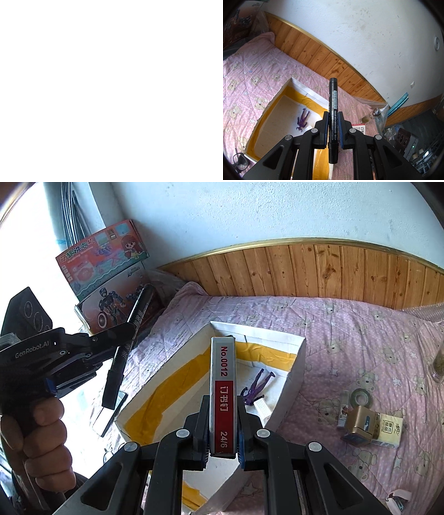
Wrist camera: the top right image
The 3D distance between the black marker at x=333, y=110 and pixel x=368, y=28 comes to 25.9 inches.
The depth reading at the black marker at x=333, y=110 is 4.6 inches.
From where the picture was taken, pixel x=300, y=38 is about 19.8 inches away.
